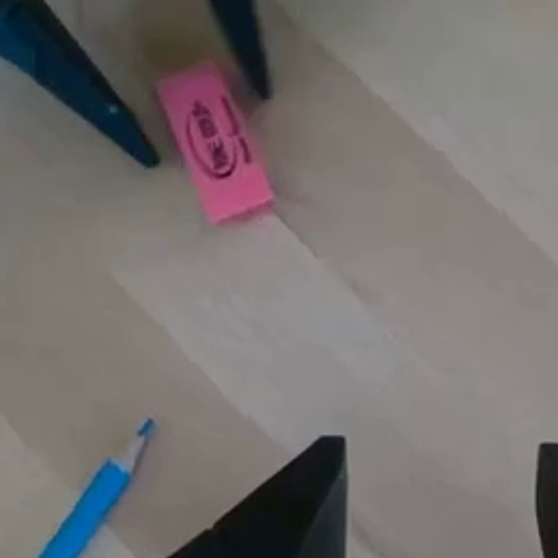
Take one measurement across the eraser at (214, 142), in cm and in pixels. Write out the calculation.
Real size ≈ 1.9 cm
Opposite edges: (184, 155), (246, 130)
Size in the image = √((246 - 184)² + (155 - 130)²) = 67 px
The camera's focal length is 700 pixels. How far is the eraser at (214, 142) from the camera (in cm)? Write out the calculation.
Depth = focal length · real size / size in the image = 700 · 1.9 / 67 = 19.9 cm
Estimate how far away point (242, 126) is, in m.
0.200
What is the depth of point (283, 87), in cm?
20.7
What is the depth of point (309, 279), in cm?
19.9
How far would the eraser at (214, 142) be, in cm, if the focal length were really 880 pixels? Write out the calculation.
Depth = focal length · real size / size in the image = 880 · 1.9 / 67 = 25.0 cm
